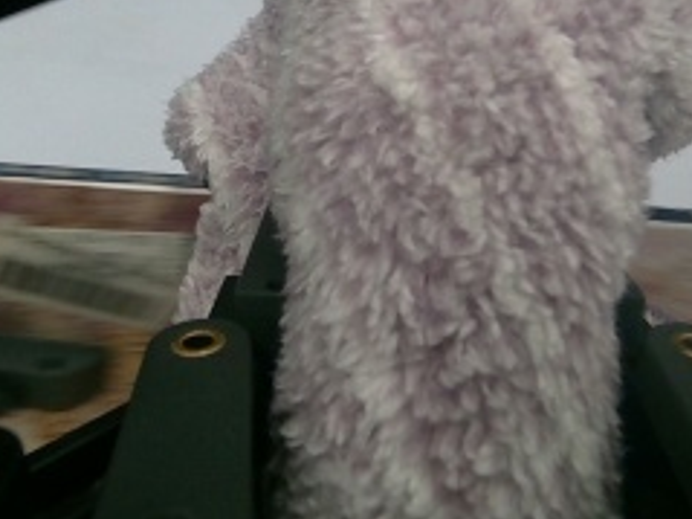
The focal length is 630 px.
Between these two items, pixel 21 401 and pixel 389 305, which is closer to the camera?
pixel 389 305

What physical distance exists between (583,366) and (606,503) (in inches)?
0.59

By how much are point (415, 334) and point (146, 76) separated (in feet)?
1.055

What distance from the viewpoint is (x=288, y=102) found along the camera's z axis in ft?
0.277

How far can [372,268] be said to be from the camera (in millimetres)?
70

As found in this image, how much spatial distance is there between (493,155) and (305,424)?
0.120 ft

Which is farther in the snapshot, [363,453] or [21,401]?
[21,401]

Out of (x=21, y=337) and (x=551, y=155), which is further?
(x=21, y=337)

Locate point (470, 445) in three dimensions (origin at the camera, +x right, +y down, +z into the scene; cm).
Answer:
(1.3, 1.8, 6.4)

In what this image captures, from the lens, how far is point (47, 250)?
4.99 inches

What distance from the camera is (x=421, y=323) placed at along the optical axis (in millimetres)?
67

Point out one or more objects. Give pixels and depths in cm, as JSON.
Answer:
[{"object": "magazine", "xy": [36, 259], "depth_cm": 12.8}]

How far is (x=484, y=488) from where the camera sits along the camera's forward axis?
0.063m

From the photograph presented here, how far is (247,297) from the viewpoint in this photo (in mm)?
80

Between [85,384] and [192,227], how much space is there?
5.5cm

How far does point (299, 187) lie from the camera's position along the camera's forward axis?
0.080 meters

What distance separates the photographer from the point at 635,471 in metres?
0.069

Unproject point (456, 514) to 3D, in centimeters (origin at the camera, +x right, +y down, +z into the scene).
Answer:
(1.1, 2.5, 6.3)
